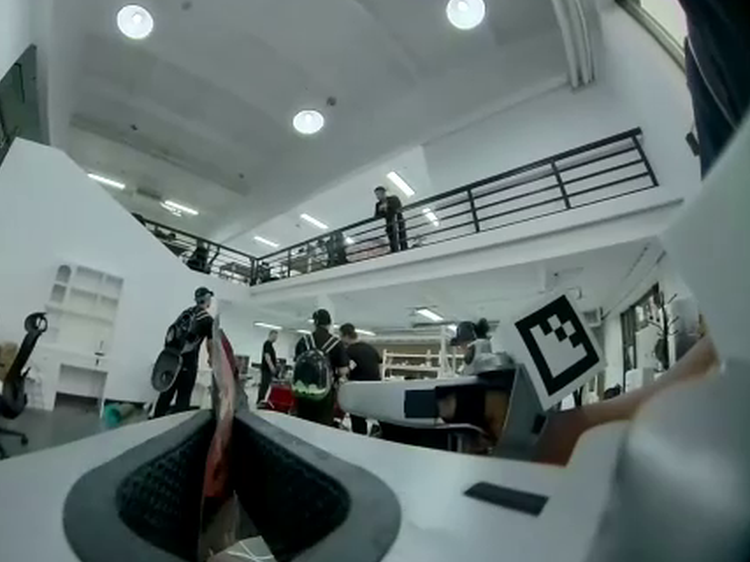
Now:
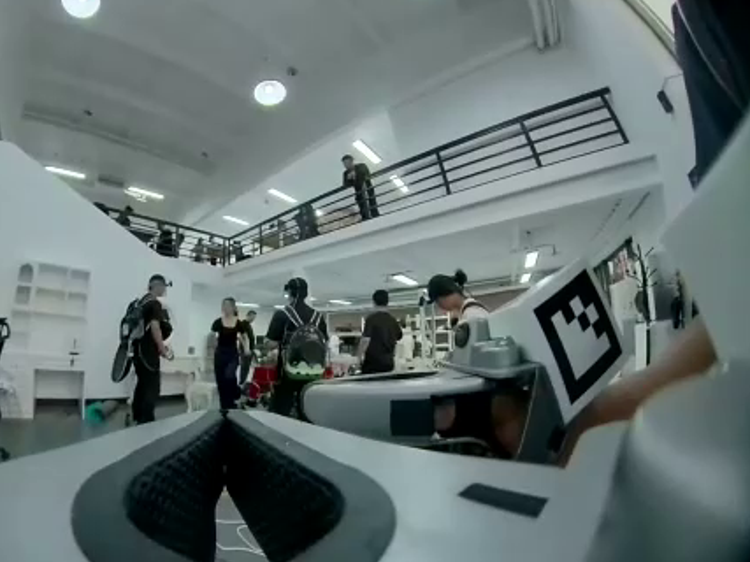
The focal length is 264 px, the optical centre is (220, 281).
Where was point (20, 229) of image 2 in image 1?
[62, 231]
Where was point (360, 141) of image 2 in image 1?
[395, 174]
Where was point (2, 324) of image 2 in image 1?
[41, 318]
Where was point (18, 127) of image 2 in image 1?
[66, 134]
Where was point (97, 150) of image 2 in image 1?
[138, 163]
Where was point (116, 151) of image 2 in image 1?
[157, 166]
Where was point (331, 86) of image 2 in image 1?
[368, 118]
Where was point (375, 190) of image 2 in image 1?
[405, 223]
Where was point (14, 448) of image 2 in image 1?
[33, 436]
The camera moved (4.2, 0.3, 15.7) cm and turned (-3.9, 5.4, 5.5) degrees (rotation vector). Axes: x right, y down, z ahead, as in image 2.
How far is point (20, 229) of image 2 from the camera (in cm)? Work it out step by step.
Same point in image 1: (62, 231)
Lens distortion: too large to triangulate
Estimated depth ≈ 365.9 cm
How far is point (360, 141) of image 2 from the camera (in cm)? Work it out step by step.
Same point in image 1: (395, 174)
Lens distortion: too large to triangulate
Estimated depth ≈ 663.3 cm
